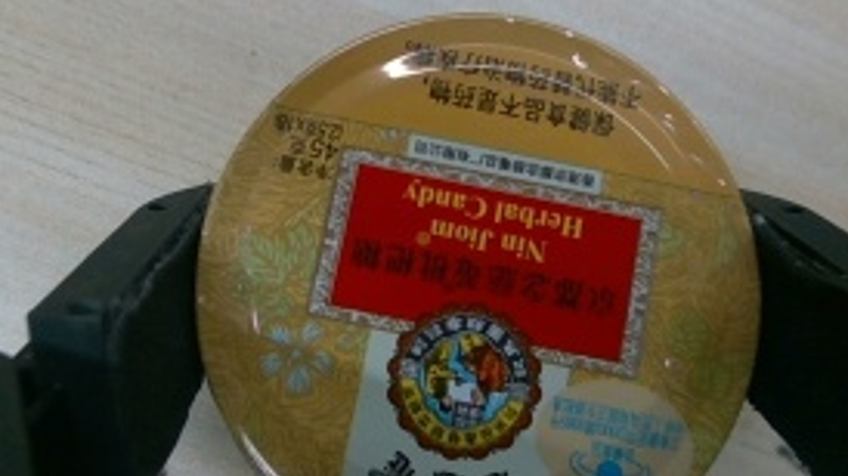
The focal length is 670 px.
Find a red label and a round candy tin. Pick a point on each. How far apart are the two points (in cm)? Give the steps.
Red label: pixel (450, 242), depth ≈ 7.0 cm
Round candy tin: pixel (478, 285), depth ≈ 6.9 cm
Offset in the image plane ≈ 0.5 cm
Depth offset = 7.0 - 6.9 = 0.1 cm
Total distance = √(offset in the image plane² + depth offset²) = √(0.5² + 0.1²) = 0.5 cm
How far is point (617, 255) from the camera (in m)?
0.070
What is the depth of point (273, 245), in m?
0.070
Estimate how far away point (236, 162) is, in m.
0.071
